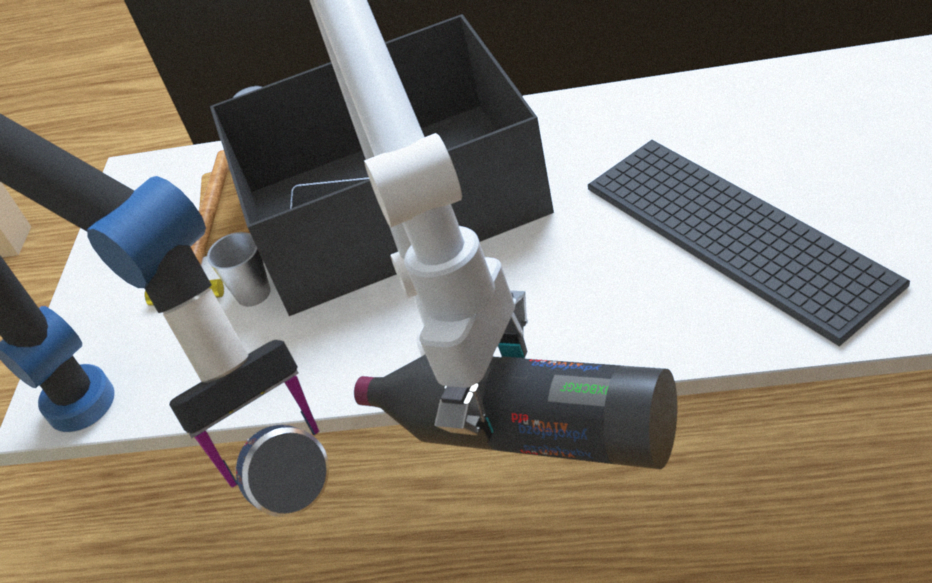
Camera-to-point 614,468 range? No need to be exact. That's 2.0 m.
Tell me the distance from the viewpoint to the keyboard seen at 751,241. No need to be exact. 1.3 m.
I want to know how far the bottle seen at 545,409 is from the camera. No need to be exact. The camera is 0.9 m from the bottle seen at 545,409.
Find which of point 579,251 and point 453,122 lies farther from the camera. Farther: point 453,122
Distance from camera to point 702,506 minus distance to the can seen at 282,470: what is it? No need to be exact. Depth difference is 1.0 m.
